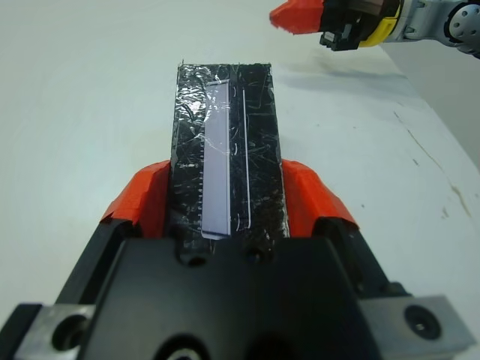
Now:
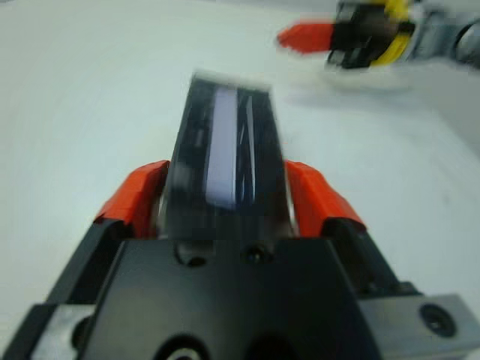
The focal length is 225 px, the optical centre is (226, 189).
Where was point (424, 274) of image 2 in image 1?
[395, 237]
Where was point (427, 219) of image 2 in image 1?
[401, 191]
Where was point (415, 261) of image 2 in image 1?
[388, 226]
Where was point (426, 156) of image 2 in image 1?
[406, 135]
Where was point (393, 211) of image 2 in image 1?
[371, 185]
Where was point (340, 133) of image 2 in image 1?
[327, 113]
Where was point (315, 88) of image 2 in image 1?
[306, 69]
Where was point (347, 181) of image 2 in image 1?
[332, 158]
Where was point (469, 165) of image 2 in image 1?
[446, 143]
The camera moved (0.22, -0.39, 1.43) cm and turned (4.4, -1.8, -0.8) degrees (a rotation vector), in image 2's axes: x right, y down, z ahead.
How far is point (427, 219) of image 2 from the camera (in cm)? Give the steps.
Same point in image 1: (401, 191)
Lens distortion: small
Corrected for the turn = (401, 191) rotated by (-4.4, 1.8, 0.8) degrees = (413, 211)
Disparity in x = 413 - 427 = -14 px
Pixels from centre = 413 - 226 = 187 px
Depth = (focal length · move right - pixels from centre · move ahead) / disparity = (225 · 0.22 - 187 · 1.43) / (-14) = (49.5 - 267.41) / (-14) = -217.91 / (-14) = 15.6 cm
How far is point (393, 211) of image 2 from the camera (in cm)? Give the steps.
Same point in image 1: (371, 185)
Lens distortion: small
Corrected for the turn = (371, 185) rotated by (-4.4, 1.8, 0.8) degrees = (381, 205)
Disparity in x = 381 - 393 = -12 px
Pixels from centre = 381 - 226 = 155 px
Depth = (focal length · move right - pixels from centre · move ahead) / disparity = (225 · 0.22 - 155 · 1.43) / (-12) = (49.5 - 221.65) / (-12) = -172.15 / (-12) = 14.3 cm
